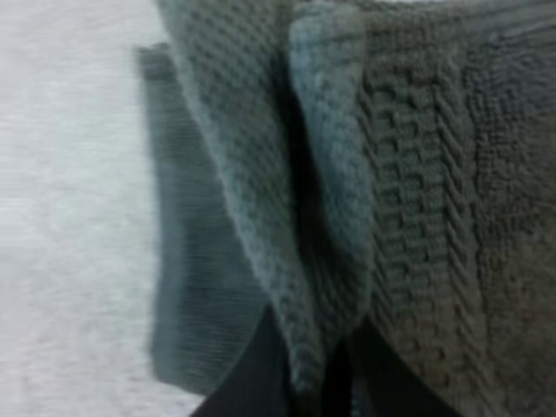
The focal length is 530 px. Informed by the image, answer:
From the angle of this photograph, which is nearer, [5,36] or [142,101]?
[142,101]

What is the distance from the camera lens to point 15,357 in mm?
296

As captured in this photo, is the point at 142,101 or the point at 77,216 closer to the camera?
the point at 142,101

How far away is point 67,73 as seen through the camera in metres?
0.24

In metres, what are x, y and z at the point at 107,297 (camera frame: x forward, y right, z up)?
(0.254, -0.084, -0.039)

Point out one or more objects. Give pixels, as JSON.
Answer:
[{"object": "ribbed towel", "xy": [382, 218]}]

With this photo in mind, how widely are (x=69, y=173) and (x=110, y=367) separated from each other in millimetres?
97

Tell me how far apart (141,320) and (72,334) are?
0.05 metres

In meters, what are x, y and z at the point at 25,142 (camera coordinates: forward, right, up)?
(0.259, -0.126, 0.036)

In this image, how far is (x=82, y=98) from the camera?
9.36 inches

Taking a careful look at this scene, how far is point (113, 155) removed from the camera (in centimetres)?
23.6

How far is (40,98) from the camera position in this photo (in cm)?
24.9

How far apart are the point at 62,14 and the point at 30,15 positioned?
20mm

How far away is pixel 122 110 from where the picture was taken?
228 millimetres

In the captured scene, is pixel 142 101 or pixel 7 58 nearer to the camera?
pixel 142 101

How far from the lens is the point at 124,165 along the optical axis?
23.3cm

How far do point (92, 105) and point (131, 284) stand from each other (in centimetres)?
8.2

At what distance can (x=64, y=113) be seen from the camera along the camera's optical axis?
0.24 metres
